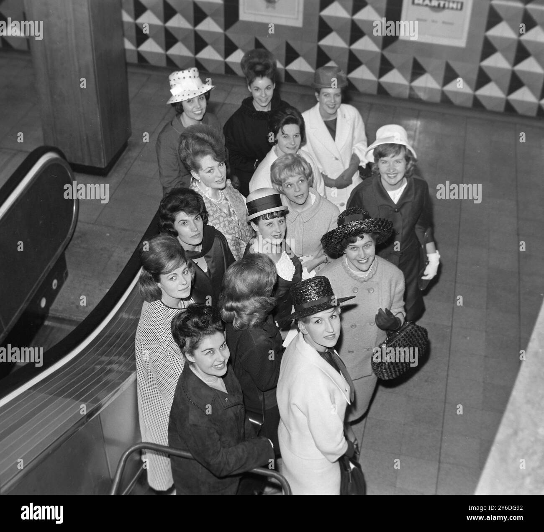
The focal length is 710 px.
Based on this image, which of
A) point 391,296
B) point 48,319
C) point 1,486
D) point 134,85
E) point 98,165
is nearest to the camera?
point 1,486

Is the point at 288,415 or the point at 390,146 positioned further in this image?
the point at 390,146

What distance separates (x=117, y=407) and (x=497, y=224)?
433 centimetres

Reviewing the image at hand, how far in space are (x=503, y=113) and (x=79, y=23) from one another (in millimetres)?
4872

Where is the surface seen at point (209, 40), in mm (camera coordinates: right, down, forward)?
(-768, -2763, 8719)

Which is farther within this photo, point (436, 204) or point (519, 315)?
point (436, 204)

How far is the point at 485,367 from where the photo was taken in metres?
5.30

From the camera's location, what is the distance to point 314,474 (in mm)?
3352

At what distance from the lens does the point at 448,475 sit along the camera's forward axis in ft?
14.7

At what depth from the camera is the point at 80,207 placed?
704 cm

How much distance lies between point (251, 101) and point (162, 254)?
212 centimetres

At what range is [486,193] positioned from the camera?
7176mm

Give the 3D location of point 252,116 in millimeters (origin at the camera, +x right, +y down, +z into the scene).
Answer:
(-148, -1112, 5289)

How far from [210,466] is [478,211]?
4629 millimetres

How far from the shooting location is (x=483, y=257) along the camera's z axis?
6.38 metres

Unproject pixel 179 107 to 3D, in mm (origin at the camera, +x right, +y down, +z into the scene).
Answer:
(-674, -1158, 5188)

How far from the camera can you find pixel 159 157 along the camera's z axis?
16.3ft

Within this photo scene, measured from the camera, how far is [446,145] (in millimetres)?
7938

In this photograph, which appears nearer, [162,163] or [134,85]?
[162,163]

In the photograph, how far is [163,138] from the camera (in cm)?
495

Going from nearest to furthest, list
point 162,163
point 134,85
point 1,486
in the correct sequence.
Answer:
1. point 1,486
2. point 162,163
3. point 134,85

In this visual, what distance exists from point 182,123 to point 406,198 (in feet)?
5.51

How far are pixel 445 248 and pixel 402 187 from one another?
207 centimetres
